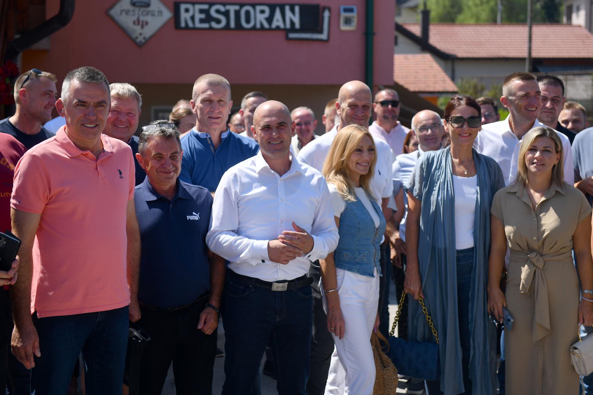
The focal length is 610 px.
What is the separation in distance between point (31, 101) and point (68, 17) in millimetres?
3937

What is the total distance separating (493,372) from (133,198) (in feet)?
8.82

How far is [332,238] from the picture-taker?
12.1 ft

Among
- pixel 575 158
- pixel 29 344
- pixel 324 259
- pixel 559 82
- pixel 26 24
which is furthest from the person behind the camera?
pixel 26 24

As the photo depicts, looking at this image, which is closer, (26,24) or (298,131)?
(298,131)

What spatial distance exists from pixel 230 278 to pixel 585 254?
238 cm

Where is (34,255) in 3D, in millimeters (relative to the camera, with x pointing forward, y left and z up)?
(3129, 1334, -297)

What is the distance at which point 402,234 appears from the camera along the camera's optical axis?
5.28 metres

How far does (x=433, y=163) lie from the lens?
437 cm

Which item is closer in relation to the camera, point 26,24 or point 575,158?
point 575,158

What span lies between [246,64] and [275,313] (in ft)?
20.5

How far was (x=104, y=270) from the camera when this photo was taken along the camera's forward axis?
10.3 feet

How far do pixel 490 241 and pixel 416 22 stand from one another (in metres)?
73.3

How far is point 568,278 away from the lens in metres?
4.10

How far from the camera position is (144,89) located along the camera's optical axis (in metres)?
9.95

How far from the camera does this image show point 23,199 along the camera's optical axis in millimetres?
2911

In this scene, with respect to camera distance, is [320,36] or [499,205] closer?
[499,205]

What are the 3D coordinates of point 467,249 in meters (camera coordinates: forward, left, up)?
(4.22, -1.17, -0.36)

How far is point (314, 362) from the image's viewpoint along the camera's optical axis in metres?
4.20

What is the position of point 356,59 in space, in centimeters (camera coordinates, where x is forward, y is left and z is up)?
(944, -92, 213)

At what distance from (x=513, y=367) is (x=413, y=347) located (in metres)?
0.68

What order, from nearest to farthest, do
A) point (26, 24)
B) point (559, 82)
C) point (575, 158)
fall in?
point (575, 158)
point (559, 82)
point (26, 24)

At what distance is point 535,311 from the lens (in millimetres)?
4071
